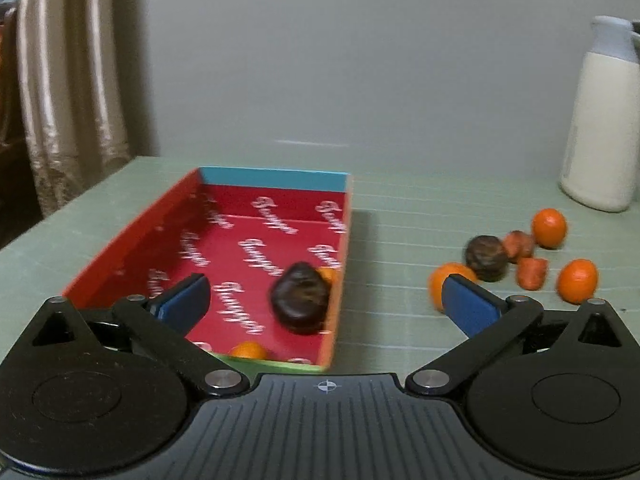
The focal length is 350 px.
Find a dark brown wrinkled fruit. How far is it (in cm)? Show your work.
Location: (302, 305)
Endpoints: (293, 333), (304, 261)
Size in the image = √((304 - 293)² + (333 - 261)²) = 73 px
Real size ≈ 5.1 cm
Distance from the camera = focal length × real size / size in the image = 350 × 5.1 / 73 = 24.5 cm
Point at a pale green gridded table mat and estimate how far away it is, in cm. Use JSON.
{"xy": [404, 210], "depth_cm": 40.3}
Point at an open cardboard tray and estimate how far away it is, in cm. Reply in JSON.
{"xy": [138, 248], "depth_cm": 25.5}
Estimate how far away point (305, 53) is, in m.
0.521
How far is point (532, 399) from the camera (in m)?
0.048
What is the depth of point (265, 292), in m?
0.267
